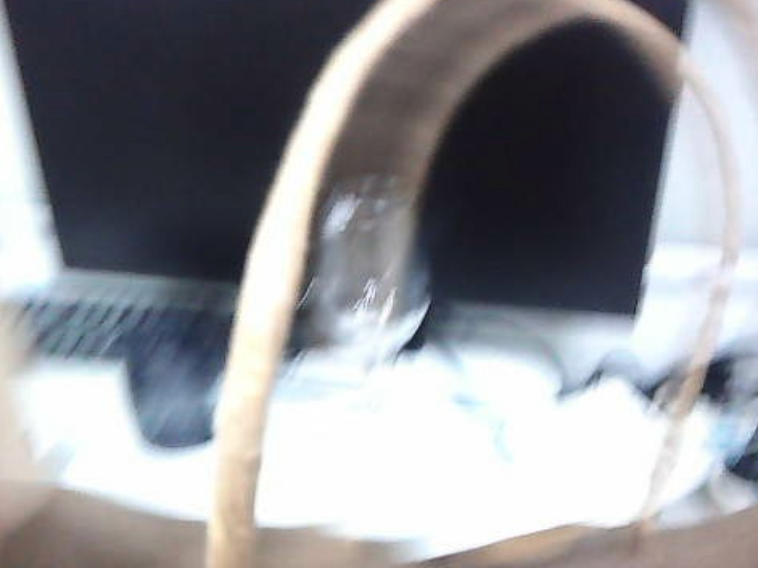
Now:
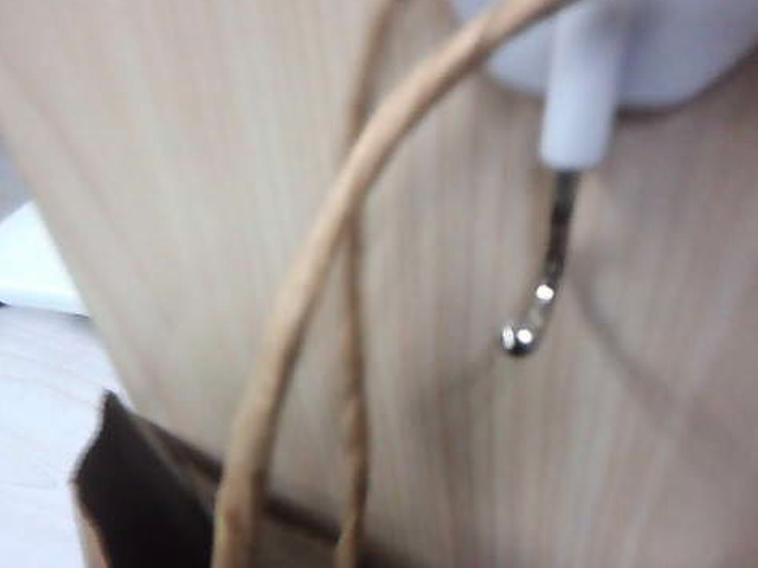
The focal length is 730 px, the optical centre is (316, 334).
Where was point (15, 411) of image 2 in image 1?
out of view
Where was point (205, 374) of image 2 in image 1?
out of view
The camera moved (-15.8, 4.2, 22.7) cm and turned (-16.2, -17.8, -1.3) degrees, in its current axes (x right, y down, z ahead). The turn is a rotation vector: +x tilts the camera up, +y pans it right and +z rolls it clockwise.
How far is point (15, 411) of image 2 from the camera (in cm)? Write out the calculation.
Match in image 1: out of view, so can't triangulate
Depth by eye ≈ 42.5 cm
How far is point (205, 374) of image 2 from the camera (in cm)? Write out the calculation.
Match in image 1: out of view, so can't triangulate
Depth by eye ≈ 13.5 cm
